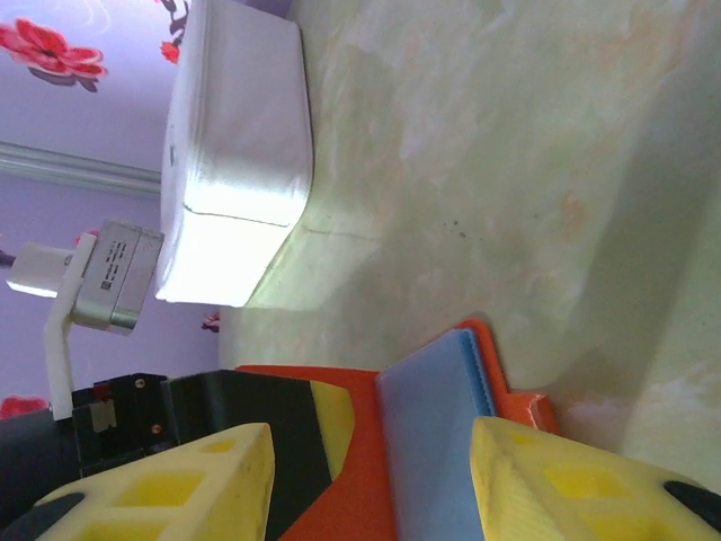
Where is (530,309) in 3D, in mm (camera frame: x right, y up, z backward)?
(55, -13, -144)

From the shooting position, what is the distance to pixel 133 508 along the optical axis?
0.198ft

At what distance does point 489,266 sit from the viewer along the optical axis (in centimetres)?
16.3

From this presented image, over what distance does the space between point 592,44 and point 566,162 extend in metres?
0.037

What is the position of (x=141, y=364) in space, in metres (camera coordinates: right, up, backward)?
(-0.325, -0.137, -0.638)

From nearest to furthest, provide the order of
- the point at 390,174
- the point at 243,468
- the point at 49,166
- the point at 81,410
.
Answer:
the point at 243,468 → the point at 81,410 → the point at 390,174 → the point at 49,166

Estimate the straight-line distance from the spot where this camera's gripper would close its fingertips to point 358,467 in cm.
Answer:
10.2

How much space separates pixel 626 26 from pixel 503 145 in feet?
0.167

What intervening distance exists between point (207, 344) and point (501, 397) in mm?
622

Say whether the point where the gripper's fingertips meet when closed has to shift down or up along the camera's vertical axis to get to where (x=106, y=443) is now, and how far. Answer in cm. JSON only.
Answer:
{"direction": "down", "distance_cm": 1.9}

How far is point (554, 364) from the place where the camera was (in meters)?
0.133

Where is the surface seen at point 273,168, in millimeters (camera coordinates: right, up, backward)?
(-67, 77, -327)

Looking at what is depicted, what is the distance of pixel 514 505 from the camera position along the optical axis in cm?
6.9

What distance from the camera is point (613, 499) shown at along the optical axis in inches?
2.36

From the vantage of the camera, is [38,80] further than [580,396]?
Yes

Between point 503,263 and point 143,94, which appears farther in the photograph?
point 143,94

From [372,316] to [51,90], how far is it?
593 mm

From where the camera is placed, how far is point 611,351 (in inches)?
4.65

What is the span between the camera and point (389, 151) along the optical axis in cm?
24.0

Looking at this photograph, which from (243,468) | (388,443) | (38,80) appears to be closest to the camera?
(243,468)

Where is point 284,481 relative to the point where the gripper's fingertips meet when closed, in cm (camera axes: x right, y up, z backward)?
(-2.8, -3.2, -4.9)

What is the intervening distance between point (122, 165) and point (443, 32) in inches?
26.35

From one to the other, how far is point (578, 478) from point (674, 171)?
82 millimetres

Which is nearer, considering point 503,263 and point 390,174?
point 503,263

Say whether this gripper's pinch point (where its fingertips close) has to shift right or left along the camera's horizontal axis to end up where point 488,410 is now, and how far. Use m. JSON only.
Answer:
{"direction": "right", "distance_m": 0.040}

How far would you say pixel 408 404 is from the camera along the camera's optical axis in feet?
0.593

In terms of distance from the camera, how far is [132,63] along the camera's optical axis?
546 millimetres
